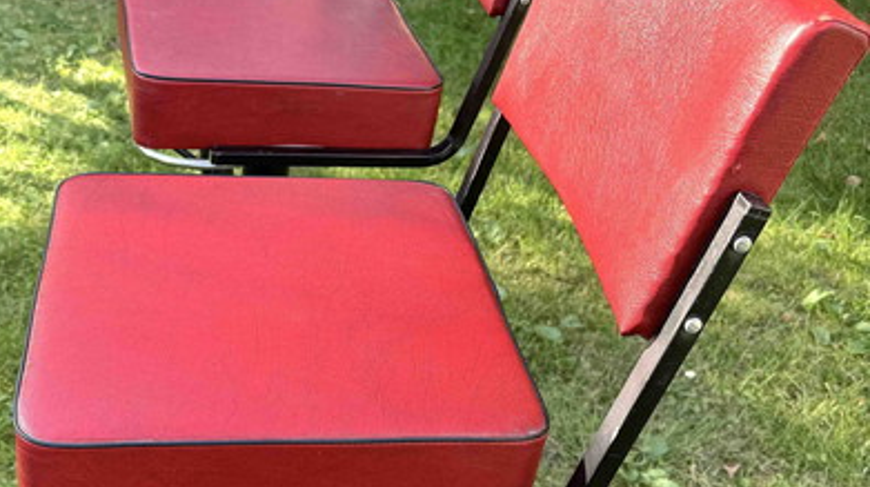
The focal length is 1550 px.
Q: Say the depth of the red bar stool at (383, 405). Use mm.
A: Depth: 1406 millimeters.
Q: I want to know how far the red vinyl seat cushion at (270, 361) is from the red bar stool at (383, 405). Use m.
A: 0.12 meters
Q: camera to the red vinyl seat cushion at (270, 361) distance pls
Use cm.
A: That's 144 centimeters.
